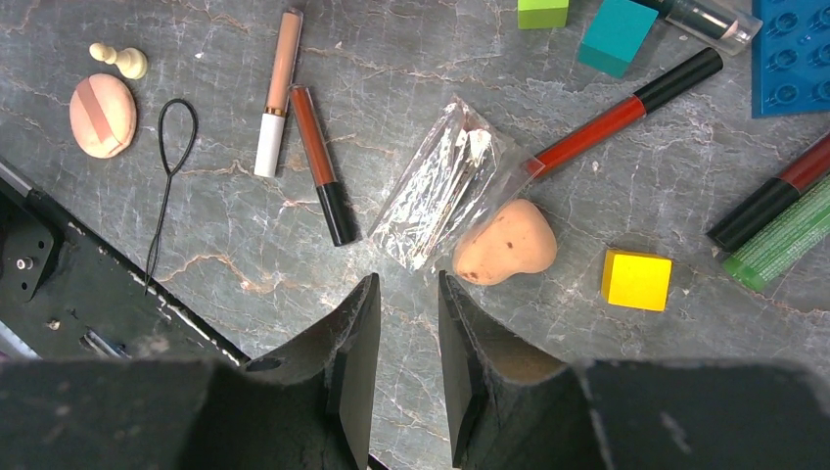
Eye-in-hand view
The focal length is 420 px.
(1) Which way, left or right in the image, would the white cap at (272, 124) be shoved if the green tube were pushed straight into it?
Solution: left
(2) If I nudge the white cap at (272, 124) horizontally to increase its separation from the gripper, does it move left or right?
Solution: left
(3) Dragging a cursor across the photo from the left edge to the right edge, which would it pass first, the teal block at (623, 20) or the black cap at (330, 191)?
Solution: the black cap
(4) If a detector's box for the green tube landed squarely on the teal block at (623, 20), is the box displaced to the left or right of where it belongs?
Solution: left
